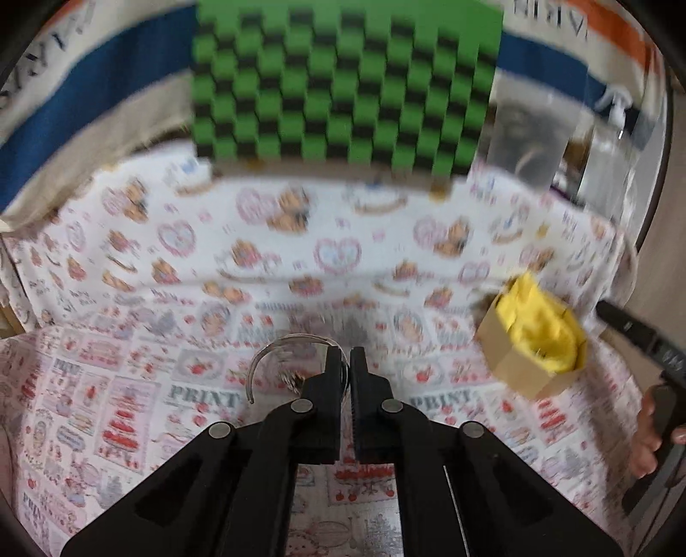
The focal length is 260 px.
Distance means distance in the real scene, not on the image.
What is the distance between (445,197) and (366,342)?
5.26 inches

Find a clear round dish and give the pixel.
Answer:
(266,364)

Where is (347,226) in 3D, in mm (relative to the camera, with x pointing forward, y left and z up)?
(189, -5, 44)

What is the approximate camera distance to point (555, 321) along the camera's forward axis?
0.22 meters

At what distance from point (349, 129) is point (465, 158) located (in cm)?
7.5

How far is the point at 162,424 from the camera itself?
13.0 centimetres

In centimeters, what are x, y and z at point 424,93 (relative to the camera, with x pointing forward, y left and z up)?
(11.2, -4.6, 10.7)

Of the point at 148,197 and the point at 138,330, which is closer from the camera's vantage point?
the point at 148,197

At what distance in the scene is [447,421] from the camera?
163mm

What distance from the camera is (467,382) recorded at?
0.19m

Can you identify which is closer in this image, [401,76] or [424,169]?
[401,76]

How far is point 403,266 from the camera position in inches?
8.49

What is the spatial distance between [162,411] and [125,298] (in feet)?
0.50

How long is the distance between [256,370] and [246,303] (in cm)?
7.3

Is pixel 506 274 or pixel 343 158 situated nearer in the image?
pixel 343 158

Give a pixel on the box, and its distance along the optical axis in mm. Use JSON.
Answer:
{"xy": [521, 364], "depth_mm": 175}

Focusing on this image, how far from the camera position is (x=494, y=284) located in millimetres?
240

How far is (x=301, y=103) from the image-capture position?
4.50 inches

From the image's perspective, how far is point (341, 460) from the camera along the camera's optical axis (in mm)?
139
